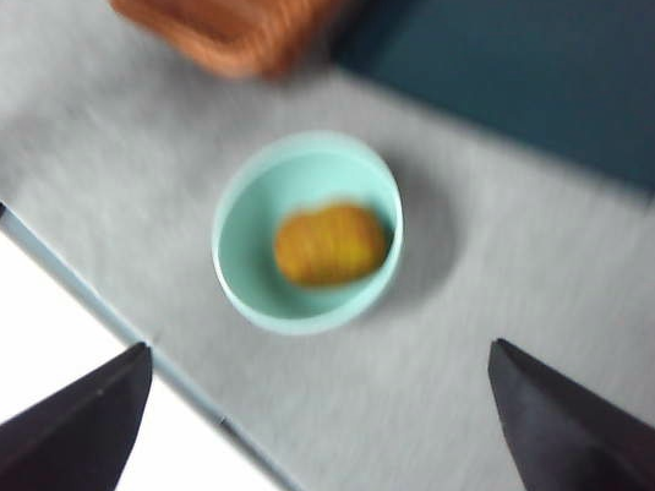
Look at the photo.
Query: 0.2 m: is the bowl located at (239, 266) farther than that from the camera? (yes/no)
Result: yes
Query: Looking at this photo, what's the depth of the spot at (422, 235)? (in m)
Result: That's 0.355 m.
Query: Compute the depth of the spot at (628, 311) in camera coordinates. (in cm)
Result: 30.1 cm.
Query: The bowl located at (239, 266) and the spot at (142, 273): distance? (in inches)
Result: 4.4 in
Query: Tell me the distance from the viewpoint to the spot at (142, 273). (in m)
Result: It's roughly 0.421 m from the lens.
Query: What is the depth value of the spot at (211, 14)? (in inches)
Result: I'd estimate 18.5 in.
